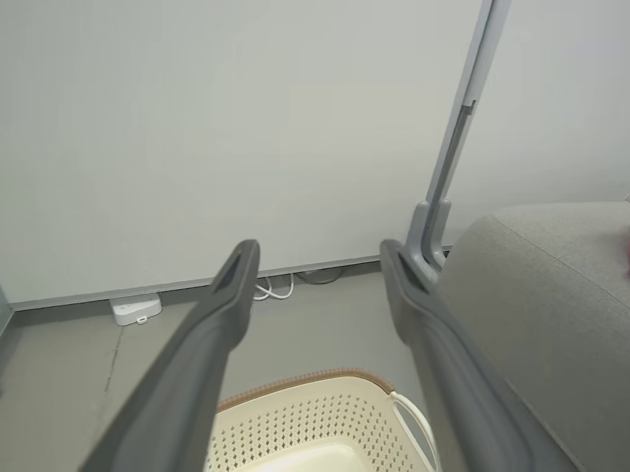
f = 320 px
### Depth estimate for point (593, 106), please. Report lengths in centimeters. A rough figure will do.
Roughly 85 cm.

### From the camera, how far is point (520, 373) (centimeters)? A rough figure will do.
Roughly 49 cm.

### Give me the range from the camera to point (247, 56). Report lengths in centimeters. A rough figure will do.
Roughly 53 cm.

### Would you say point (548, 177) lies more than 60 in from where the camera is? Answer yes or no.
No.

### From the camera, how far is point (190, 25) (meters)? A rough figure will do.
Roughly 0.49 m.

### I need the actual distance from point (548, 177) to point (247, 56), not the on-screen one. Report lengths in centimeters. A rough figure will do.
Roughly 95 cm.

